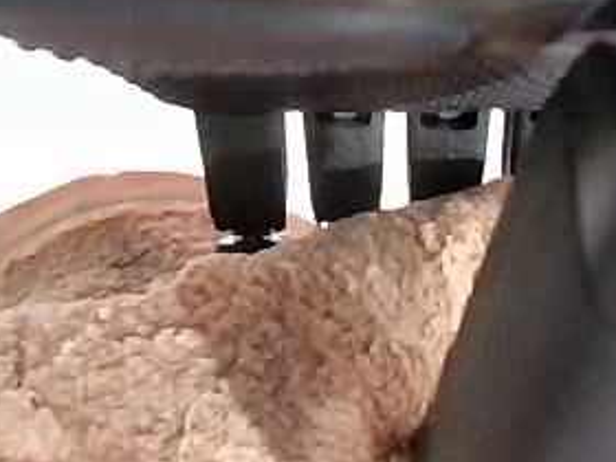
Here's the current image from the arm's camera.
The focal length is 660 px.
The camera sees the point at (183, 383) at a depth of 99 millimeters.
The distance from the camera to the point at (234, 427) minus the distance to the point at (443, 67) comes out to 28 millimeters.
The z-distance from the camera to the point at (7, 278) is 150 millimeters.
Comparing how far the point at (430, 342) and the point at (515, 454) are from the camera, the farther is the point at (430, 342).
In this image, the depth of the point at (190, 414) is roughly 98 millimeters.
